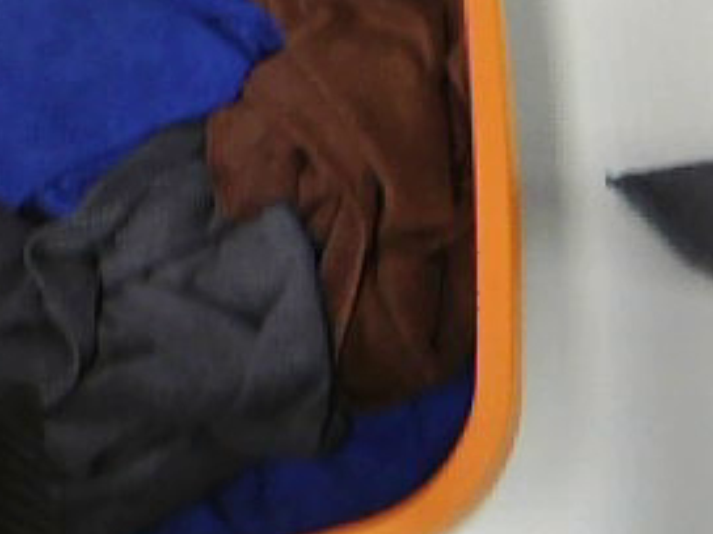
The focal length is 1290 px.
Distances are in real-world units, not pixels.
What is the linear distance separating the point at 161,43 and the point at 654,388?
0.23m

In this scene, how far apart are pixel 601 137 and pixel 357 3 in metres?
0.12

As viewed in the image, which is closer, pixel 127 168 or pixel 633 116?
pixel 127 168

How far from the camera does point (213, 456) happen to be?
1.500 feet

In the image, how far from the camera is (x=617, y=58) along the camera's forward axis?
54.0 centimetres

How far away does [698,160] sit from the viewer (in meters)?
0.52

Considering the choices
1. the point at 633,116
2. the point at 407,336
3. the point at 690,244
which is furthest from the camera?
the point at 633,116

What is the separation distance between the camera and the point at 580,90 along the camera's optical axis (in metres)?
0.54

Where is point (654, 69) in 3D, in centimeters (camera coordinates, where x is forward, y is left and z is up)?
(53.7, -12.6, 8.3)

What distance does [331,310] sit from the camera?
449 millimetres

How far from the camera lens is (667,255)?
20.26 inches

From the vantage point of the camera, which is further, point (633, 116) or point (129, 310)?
point (633, 116)

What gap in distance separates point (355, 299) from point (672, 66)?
18.6 cm

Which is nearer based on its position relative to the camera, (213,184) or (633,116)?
(213,184)

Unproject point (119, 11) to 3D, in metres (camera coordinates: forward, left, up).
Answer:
(0.513, 0.094, 0.102)

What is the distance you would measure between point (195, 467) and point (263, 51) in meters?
0.16

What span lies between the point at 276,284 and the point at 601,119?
16.6cm

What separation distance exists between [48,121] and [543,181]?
0.20m

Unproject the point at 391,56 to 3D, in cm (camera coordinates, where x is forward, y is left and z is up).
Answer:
(47.0, -1.3, 7.7)

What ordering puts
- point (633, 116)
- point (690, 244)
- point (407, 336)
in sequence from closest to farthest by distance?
point (407, 336)
point (690, 244)
point (633, 116)

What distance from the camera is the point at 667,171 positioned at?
0.48m

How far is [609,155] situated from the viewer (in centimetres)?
52.9

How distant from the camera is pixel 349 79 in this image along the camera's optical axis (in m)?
0.47
